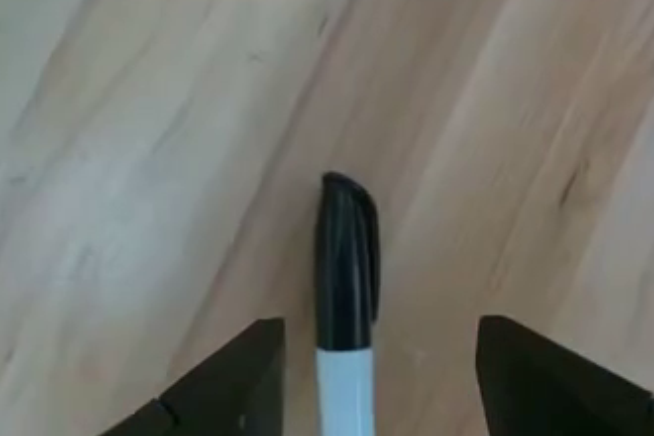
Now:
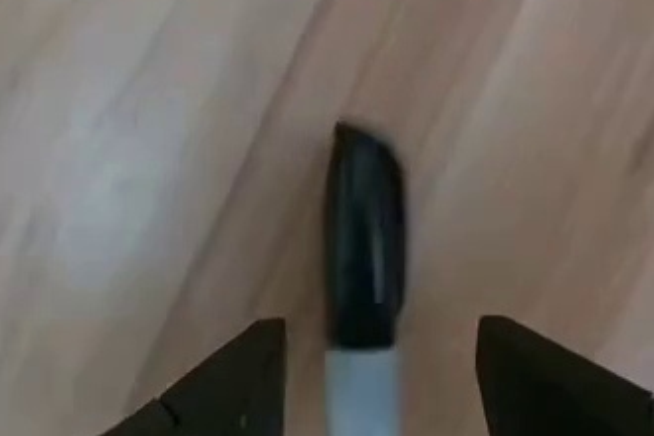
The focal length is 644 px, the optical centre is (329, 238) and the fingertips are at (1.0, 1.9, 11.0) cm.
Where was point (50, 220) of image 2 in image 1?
[97, 250]
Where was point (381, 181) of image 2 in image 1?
[358, 219]
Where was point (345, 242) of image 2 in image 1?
[331, 267]
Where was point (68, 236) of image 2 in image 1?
[110, 264]
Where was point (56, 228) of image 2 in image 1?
[101, 257]
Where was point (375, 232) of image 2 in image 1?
[354, 258]
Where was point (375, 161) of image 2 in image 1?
[354, 204]
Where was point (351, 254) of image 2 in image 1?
[336, 276]
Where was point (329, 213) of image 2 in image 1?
[319, 243]
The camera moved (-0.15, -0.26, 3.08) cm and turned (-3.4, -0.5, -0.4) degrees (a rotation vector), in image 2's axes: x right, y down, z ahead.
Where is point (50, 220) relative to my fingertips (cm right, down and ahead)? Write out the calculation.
Same point in image 1: (97, 250)
Lens distortion: small
Corrected for the turn = (97, 250) rotated by (3.4, 0.5, 0.4) degrees = (103, 210)
Parallax in x = 103 - 50 = 53 px
Pixels from centre = 103 - 329 = -226 px
Depth = (focal length * move right - pixels from centre * move ahead) / parallax = (644 * (-0.15) - (-226) * 3.08) / 53 = (-96.6 - (-696.08)) / 53 = 599.48 / 53 = 11.3 cm
Right of the camera = (x - centre x) * depth / focal length = (50 - 329) * 11.3 / 644 = -4.9 cm
Down from the camera = (y - centre y) * depth / focal length = (220 - 238) * 11.3 / 644 = -0.3 cm
From the fingertips = (right, down, depth) - fingertips = (-4.9, -0.3, 11.3) - (1.0, 1.9, 11.0) = (-5.9, -2.2, 0.3) cm
Would the fingertips close on that exact spot? no
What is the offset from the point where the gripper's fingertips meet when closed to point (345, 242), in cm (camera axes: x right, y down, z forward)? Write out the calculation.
Same point in image 1: (331, 267)
Lens distortion: small
Corrected for the turn = (331, 267) rotated by (3.4, 0.5, 0.4) degrees = (337, 229)
Parallax in y = 229 - 242 = -13 px
Pixels from centre = 229 - 238 = -9 px
Depth = (focal length * move down - pixels from centre * move ahead) / parallax = (644 * (-0.26) - (-9) * 3.08) / (-13) = (-167.44 - (-27.72)) / (-13) = -139.72 / (-13) = 10.7 cm
Right of the camera = (x - centre x) * depth / focal length = (345 - 329) * 10.7 / 644 = 0.3 cm
Down from the camera = (y - centre y) * depth / focal length = (242 - 238) * 10.7 / 644 = 0.1 cm
From the fingertips = (right, down, depth) - fingertips = (0.3, 0.1, 10.7) - (1.0, 1.9, 11.0) = (-0.7, -1.8, -0.3) cm
Would the fingertips close on that exact spot? no
